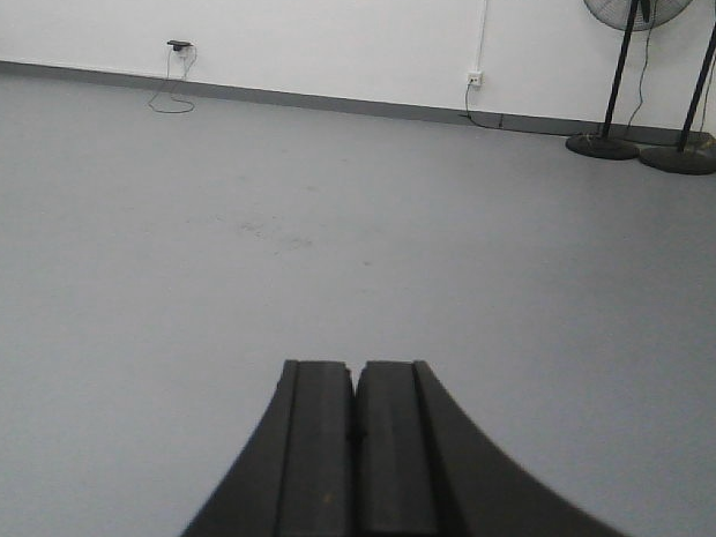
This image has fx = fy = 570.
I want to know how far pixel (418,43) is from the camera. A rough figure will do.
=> I'd say 3.54m.
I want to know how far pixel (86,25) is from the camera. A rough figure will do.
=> I'd say 4.06m.
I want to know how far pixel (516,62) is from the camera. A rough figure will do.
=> I'd say 3.45m.
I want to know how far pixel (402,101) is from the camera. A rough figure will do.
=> I'd say 3.73m.
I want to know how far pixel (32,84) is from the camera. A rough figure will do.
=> I'd say 4.15m.
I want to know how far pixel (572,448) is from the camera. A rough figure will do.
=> I'd say 1.30m.
